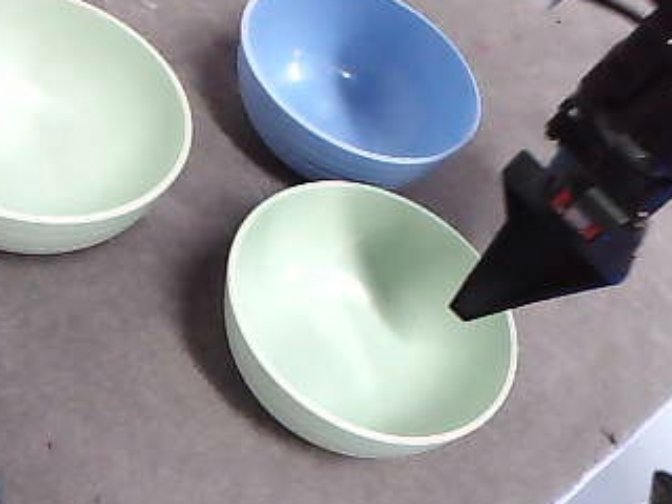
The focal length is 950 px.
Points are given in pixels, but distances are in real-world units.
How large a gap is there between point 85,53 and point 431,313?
0.21 metres

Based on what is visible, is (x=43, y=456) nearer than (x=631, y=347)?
Yes

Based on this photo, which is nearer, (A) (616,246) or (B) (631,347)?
(A) (616,246)

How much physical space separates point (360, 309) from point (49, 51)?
193 mm

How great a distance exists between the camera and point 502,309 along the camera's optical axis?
1.394 feet

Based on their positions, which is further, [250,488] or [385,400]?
[385,400]

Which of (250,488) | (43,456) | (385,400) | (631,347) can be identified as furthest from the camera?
(631,347)

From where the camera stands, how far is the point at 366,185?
0.47 m

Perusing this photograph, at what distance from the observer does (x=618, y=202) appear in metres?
0.38

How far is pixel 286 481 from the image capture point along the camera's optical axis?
1.333 ft

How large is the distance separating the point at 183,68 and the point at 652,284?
30.6 centimetres

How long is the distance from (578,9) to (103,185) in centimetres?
44.8

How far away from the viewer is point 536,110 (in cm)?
64.8

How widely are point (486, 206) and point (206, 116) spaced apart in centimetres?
17.2

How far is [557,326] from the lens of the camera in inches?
20.89

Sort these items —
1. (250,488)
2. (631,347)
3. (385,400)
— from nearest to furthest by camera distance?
(250,488), (385,400), (631,347)

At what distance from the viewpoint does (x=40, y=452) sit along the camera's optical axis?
372mm

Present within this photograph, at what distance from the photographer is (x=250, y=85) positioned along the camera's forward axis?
0.48 m

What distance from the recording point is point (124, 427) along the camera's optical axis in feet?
1.29

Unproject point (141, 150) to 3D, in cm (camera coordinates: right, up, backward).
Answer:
(-9.1, 4.8, -45.0)

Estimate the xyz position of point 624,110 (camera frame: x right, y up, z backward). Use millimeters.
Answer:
(111, 54, -375)

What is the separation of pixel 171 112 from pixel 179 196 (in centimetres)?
5.2

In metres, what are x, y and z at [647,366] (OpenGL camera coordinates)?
(0.175, -0.065, -0.537)
